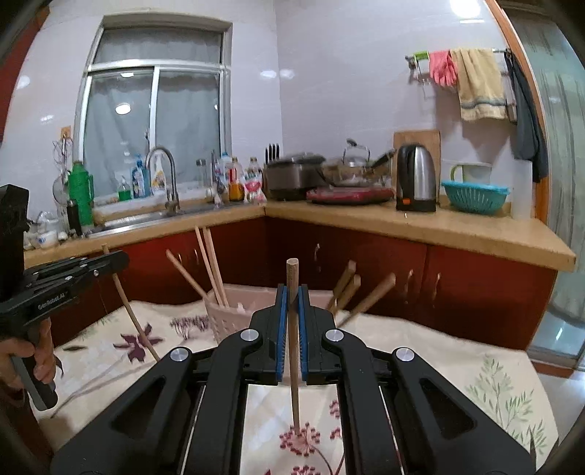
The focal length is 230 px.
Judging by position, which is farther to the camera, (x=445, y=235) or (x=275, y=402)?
(x=445, y=235)

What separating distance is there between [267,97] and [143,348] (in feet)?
5.861

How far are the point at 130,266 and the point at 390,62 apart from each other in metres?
1.567

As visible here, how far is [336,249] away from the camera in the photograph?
0.739 metres

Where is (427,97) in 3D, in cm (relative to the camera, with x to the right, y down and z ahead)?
(66.0, -67.6, 80.2)

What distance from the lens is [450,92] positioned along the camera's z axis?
2.304 ft

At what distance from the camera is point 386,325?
0.455m

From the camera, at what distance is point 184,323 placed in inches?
18.44

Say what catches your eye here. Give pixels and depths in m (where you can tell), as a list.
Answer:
- flowered cloth [475,376]
- pink slotted utensil holder [234,311]: 0.280 m

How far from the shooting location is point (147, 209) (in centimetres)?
113.8

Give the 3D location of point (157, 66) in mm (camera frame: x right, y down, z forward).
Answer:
(-956, -1190, 1024)

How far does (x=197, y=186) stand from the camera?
1421 millimetres

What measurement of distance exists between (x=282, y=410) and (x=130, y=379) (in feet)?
0.931

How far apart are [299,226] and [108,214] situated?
1084mm

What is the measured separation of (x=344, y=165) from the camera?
0.872m

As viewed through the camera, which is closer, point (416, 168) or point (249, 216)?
point (416, 168)

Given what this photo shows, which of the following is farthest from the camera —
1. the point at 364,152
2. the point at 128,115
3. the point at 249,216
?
the point at 128,115

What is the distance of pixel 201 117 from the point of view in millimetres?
1436
